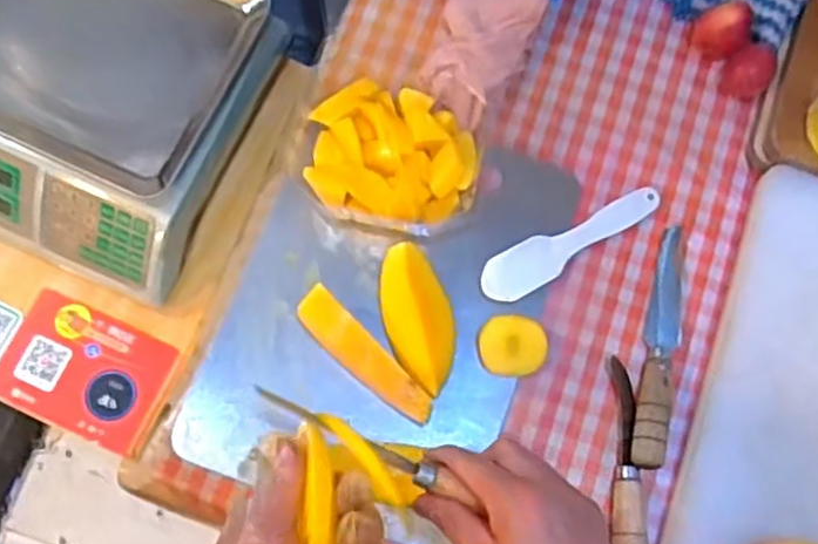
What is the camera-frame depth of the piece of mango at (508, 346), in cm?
61.4
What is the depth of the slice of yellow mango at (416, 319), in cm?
60.1
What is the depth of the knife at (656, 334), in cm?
61.4
